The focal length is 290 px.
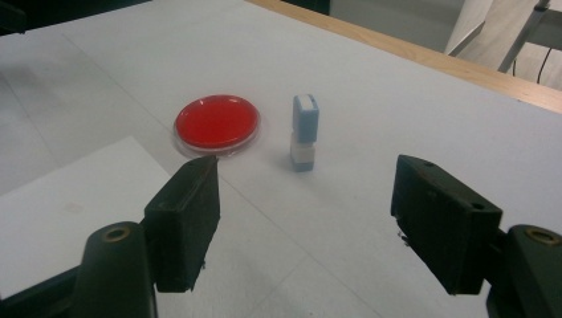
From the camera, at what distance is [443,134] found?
0.901 ft

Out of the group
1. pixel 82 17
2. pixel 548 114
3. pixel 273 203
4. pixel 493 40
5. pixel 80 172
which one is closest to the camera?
pixel 273 203

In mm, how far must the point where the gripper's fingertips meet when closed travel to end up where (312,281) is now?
97

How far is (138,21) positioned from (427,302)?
21.18 inches

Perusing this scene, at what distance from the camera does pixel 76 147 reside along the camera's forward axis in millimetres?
263

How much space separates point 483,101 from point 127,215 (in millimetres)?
366

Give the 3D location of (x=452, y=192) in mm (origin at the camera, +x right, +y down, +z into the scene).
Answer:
(44, 9, 73)

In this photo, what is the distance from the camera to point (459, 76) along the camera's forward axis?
0.389m

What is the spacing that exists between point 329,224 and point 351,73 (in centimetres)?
21.9

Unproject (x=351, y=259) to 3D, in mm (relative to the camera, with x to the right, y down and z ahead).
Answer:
(47, 66, 189)

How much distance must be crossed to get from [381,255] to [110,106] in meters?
0.300

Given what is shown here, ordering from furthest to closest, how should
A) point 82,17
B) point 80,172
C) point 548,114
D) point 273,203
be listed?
point 82,17
point 548,114
point 80,172
point 273,203

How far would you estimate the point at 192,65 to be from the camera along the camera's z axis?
37.0cm

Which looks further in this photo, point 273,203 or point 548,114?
point 548,114

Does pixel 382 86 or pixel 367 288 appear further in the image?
pixel 382 86

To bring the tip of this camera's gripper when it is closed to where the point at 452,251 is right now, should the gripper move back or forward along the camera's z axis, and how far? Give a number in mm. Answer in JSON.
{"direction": "back", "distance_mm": 41}

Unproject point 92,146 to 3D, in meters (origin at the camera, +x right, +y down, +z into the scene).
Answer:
(-0.174, -0.011, 0.265)

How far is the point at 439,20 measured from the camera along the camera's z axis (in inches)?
55.73

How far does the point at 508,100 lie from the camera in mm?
315

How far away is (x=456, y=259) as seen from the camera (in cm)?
7.0

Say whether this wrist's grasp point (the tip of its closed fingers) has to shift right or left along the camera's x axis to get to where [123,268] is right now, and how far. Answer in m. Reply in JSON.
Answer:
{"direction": "left", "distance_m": 0.039}

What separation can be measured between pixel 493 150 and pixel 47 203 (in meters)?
0.378

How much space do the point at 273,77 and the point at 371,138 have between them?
5.73 inches

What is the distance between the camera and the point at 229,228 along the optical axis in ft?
0.672

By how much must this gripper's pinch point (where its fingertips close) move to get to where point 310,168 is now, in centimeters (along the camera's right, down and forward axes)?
(1.7, 0.2, 12.9)

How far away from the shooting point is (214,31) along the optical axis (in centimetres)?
44.4

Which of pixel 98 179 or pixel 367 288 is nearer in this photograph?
pixel 367 288
